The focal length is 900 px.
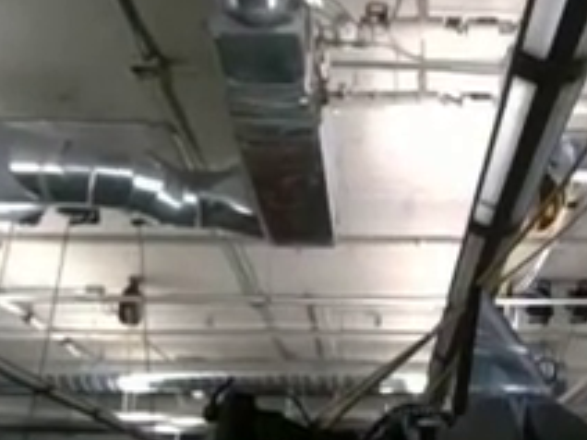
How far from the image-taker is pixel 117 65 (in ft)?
11.045

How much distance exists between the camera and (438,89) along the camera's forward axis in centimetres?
317.7

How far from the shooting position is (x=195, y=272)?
505.7cm

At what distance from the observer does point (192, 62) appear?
3325mm

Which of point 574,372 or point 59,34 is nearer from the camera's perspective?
point 59,34

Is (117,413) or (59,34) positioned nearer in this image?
(59,34)

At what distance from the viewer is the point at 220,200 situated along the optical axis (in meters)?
3.702

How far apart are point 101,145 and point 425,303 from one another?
2.333 meters

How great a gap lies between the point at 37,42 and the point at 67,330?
2.600 meters

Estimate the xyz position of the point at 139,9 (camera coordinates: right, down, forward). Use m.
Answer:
(-0.481, -0.677, 3.074)

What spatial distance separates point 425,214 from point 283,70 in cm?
152.0

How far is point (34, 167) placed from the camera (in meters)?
3.485

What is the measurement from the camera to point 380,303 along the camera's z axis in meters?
5.257

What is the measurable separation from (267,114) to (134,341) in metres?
2.861

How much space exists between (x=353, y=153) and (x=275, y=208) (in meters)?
0.387

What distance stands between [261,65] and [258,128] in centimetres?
36.4

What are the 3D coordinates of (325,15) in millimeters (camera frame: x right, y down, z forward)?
(113, -652, 2939)

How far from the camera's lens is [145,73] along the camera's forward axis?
11.039 ft

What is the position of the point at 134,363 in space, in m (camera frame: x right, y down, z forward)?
(-0.936, 0.877, 5.582)

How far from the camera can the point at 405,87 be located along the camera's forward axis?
10.514 ft

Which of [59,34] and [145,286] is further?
[145,286]
